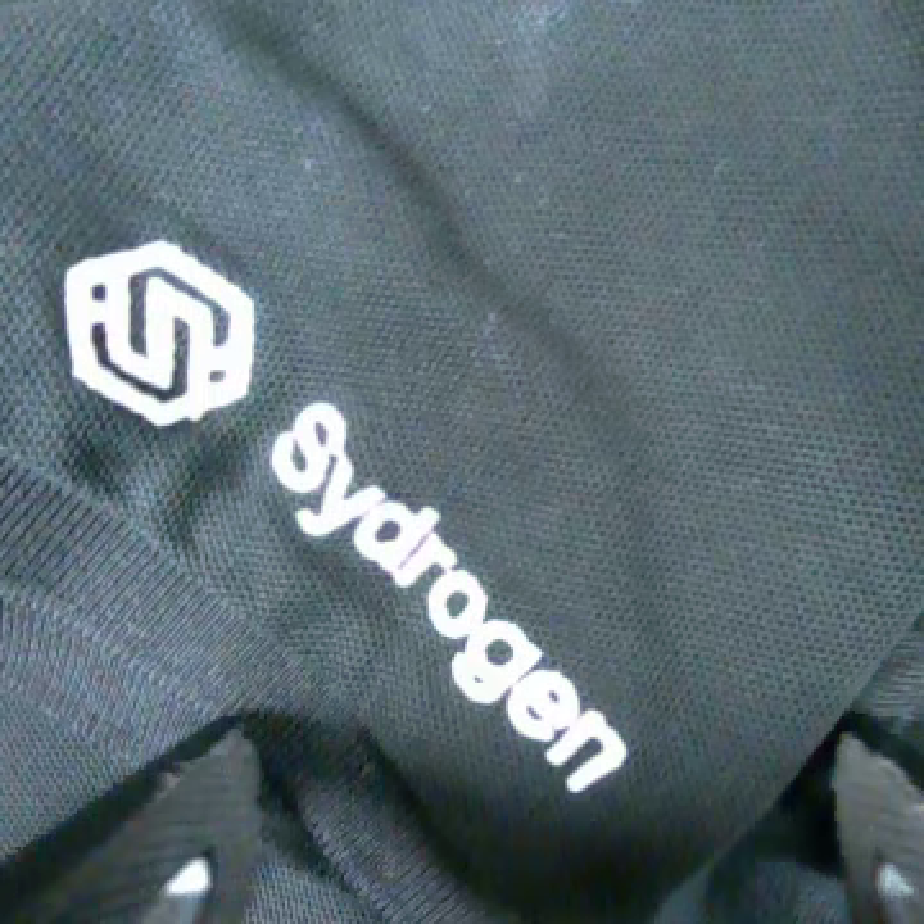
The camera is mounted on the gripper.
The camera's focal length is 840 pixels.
**Figure out if the end effector must move up or down in its own image frame to point at the black cloth seen at (x=678, y=257). Answer in a sentence.**
Aiming the end effector at the black cloth seen at (x=678, y=257) requires, in the camera image, a move up.

**Distance the end effector must still advance to draw level with the black cloth seen at (x=678, y=257)? Answer in a sentence.**
To be level with the black cloth seen at (x=678, y=257), the gripper must still advance 2.8 cm.

**lateral offset of the black cloth seen at (x=678, y=257) from the gripper fingers? Answer in a sentence.**
The lateral move that lines the hand up with the black cloth seen at (x=678, y=257) is 1.6 cm right.

